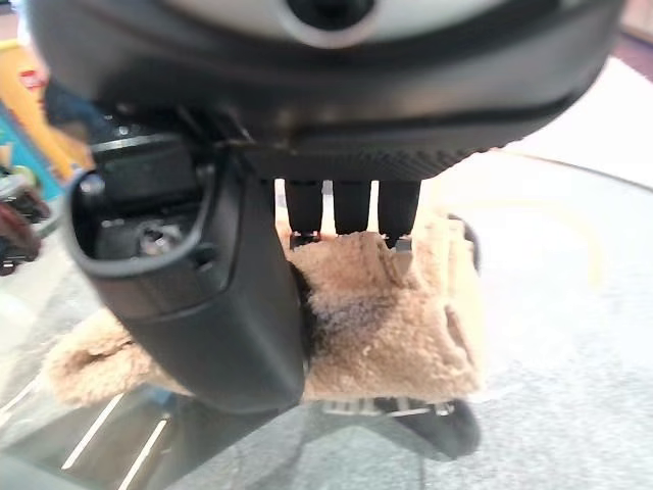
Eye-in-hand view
| the point at 530,457 farther than the point at 209,343 by | 34.8 cm. |
| depth to the point at 167,192 | 6.0 cm. |
| depth margin the point at 644,339 over the point at 209,280 | 43.6 cm. |
| nearest pick (the point at 560,404, the point at 188,338) | The point at 188,338. |
| distance between the point at 560,404 and the point at 188,338 | 58.4 cm. |
